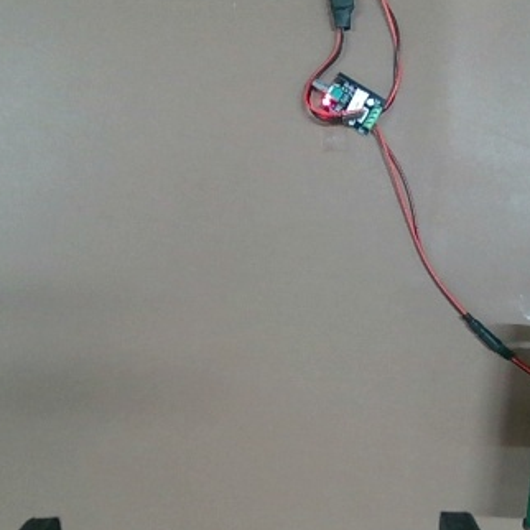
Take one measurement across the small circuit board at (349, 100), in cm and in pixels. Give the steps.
True span ≈ 5.9 cm
Edge pixels: (321, 82), (378, 119)
Span in the image = √((378 − 321)² + (119 − 82)²) = 68 px
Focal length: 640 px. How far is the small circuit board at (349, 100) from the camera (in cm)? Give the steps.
Distance = focal length × true span / span in the image = 640 × 5.9 / 68 = 55.5 cm
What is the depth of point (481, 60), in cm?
56.1
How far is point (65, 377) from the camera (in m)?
0.590
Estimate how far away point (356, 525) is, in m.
0.616
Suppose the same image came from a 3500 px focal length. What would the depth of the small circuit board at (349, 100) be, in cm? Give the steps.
Distance = focal length × true span / span in the image = 3500 × 5.9 / 68 = 303.7 cm
